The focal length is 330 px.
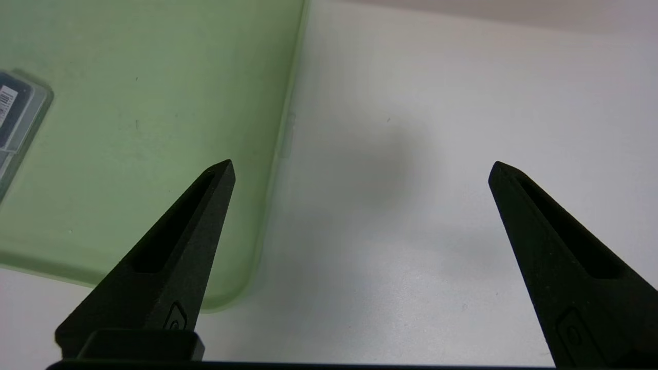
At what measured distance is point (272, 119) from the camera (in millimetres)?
231

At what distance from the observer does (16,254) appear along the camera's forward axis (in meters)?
0.237

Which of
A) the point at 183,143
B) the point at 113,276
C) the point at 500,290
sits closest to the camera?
the point at 113,276

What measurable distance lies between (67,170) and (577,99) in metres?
0.357

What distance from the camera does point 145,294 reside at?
0.218ft

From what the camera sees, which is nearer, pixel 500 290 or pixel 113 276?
pixel 113 276

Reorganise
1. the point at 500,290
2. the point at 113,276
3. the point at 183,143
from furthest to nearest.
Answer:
the point at 183,143
the point at 500,290
the point at 113,276

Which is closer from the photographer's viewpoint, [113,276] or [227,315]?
[113,276]

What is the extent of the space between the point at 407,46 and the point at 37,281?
12.23 inches

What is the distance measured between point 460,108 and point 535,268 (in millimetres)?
157

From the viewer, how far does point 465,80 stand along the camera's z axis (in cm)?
22.4

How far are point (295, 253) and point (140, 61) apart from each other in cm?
17.8

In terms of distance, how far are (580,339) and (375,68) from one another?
0.643 ft

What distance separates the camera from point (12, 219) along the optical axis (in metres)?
0.239

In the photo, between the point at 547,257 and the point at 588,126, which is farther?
the point at 588,126

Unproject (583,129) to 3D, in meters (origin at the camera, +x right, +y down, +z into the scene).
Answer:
(0.165, -0.038, 0.217)

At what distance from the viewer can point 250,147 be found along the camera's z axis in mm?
231

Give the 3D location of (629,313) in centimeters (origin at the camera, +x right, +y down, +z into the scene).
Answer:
(5.7, 2.4, 6.3)

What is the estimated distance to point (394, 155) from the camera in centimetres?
22.4

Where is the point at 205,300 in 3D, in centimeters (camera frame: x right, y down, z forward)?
(-8.6, 7.8, 22.6)

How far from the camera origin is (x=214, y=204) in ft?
0.325

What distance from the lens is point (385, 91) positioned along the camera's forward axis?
22.7 centimetres

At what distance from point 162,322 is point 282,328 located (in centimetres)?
16.8
